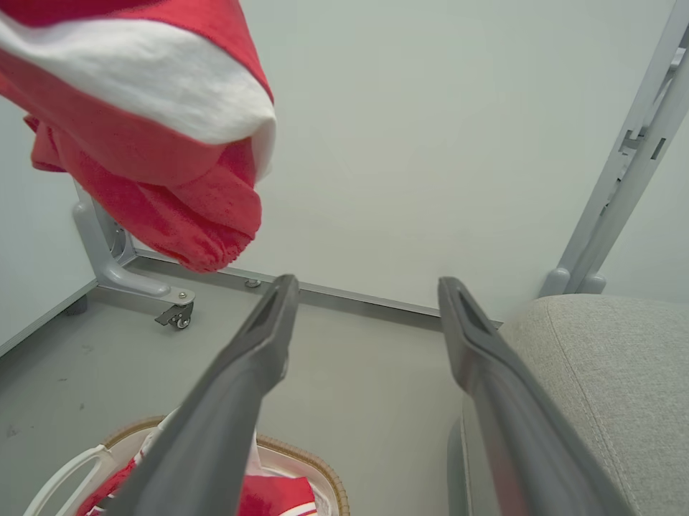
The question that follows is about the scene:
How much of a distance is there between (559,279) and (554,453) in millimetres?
727

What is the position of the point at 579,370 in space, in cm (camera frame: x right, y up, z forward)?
(22.3, -10.7, 32.3)

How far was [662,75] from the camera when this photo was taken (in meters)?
0.498

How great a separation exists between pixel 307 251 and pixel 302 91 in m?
0.327

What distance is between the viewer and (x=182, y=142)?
5.25 inches

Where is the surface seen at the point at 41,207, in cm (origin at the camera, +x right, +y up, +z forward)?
(-52.5, 8.8, 60.3)

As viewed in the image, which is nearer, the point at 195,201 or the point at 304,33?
the point at 195,201

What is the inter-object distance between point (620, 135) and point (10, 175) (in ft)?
3.216

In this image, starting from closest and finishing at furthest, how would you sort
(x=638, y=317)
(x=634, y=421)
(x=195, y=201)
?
(x=195, y=201)
(x=634, y=421)
(x=638, y=317)

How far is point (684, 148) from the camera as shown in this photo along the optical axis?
0.532 meters

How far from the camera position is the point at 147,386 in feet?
2.119

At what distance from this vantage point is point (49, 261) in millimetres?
638

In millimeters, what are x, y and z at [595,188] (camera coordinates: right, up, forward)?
(440, 122, 595)

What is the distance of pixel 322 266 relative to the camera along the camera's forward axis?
0.795m

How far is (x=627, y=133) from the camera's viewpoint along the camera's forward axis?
54.5 cm

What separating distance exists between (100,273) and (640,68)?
1.041 meters

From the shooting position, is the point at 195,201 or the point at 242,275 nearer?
the point at 195,201

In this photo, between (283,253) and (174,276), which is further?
(174,276)

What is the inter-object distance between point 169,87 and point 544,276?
74.0 cm

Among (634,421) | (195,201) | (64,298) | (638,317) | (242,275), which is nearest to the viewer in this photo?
(195,201)

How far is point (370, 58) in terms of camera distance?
569mm

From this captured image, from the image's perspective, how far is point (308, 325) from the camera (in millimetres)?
819

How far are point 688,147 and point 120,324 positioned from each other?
1122 mm
